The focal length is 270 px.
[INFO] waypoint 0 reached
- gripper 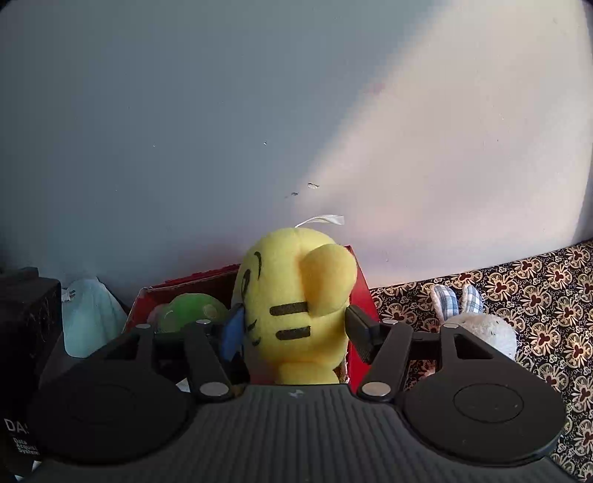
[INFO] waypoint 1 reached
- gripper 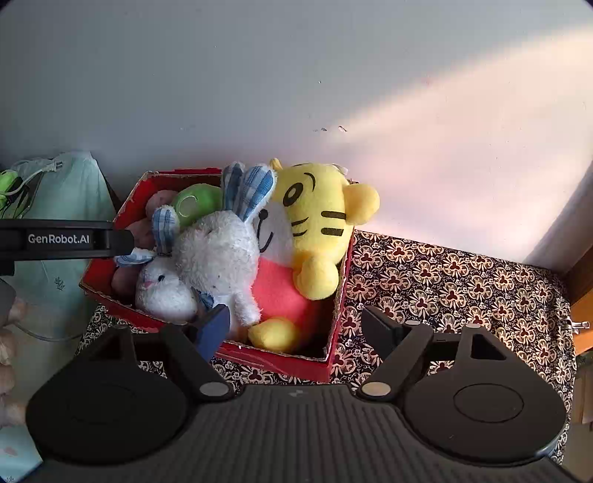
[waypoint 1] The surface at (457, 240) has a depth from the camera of 0.368 m.
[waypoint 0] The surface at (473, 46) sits 0.140 m from the camera.
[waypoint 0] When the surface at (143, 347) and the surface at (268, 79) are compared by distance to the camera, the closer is the surface at (143, 347).
